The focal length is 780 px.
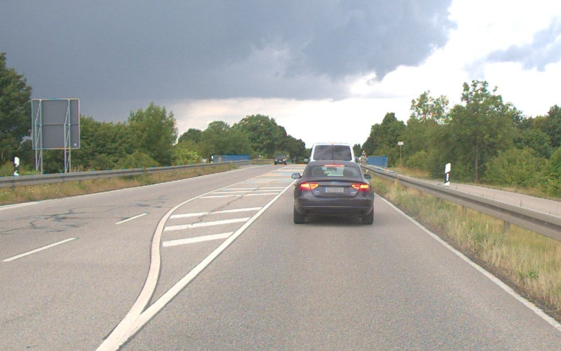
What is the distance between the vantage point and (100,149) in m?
58.1

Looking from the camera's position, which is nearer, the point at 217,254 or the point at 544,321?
the point at 544,321

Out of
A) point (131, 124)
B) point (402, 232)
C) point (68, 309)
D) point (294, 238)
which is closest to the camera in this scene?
point (68, 309)

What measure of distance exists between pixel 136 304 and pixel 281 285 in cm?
193

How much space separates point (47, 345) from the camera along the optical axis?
6412mm

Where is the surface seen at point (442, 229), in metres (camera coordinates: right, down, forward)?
(3.29, 1.06, 15.72)

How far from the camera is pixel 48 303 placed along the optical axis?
27.3ft

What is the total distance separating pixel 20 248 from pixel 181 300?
564 centimetres

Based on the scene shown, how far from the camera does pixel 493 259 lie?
11.1 metres

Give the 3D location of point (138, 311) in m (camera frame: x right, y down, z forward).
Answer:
(-1.37, 1.26, 7.79)

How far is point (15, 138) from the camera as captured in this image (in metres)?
50.2

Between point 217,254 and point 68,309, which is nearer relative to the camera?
point 68,309

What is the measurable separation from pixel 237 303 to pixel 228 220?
10275 mm

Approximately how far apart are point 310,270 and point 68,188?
20.4m

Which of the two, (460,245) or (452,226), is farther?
(452,226)

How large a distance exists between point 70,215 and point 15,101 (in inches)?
1235

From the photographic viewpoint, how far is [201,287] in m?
9.20

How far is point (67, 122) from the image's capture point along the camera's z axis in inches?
1339

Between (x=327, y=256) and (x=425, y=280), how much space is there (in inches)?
102

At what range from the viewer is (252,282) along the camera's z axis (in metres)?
9.58

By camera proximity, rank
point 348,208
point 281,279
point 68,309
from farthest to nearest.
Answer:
point 348,208
point 281,279
point 68,309

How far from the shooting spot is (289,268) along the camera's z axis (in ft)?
35.3

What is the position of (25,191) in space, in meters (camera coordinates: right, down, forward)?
(-7.88, 0.47, 25.07)
